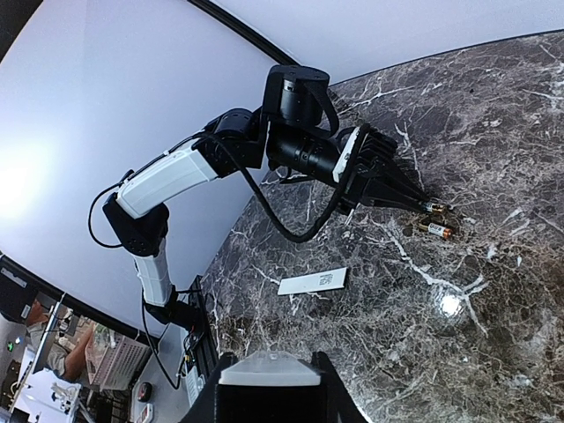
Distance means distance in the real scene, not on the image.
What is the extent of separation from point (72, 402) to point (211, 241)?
3505 mm

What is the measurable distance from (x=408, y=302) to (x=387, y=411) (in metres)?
0.112

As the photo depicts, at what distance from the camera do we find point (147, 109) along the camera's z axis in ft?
2.579

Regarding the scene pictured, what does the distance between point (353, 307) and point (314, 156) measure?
0.606 ft

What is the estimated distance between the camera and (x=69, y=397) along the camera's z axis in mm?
2552

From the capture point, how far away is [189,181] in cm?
39.6

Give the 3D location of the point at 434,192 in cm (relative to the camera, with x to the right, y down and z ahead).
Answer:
(19.1, -2.4, 32.5)

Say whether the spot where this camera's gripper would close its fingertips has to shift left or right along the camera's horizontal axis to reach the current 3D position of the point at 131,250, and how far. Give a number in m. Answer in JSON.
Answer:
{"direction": "left", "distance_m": 0.245}

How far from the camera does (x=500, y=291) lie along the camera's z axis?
0.202 m

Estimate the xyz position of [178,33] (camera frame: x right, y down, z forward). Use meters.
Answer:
(-0.286, -0.536, 0.769)

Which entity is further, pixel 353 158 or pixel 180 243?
pixel 180 243

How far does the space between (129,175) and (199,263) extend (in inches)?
20.18

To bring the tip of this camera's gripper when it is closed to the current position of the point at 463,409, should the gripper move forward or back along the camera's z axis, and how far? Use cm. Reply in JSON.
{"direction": "forward", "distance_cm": 7.8}

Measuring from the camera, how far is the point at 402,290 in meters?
0.296

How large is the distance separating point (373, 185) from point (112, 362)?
3.497 feet

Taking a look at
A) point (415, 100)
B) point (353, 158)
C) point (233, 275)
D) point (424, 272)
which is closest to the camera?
point (353, 158)

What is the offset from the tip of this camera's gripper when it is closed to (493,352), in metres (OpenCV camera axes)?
(0.176, 0.060, 0.085)

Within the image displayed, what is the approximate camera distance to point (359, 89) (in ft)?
2.118

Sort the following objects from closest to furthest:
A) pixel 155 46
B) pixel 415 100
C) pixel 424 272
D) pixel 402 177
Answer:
1. pixel 424 272
2. pixel 402 177
3. pixel 415 100
4. pixel 155 46

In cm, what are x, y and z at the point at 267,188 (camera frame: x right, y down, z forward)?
(-1.7, -6.5, 80.9)

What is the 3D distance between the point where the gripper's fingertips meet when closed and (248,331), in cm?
44.9

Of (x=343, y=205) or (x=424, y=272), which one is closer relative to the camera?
(x=424, y=272)

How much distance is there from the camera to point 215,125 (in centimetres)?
37.3

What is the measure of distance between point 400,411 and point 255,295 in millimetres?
373

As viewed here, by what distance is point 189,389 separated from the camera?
0.558m

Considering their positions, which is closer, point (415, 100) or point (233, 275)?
point (415, 100)

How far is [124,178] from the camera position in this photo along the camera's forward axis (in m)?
0.473
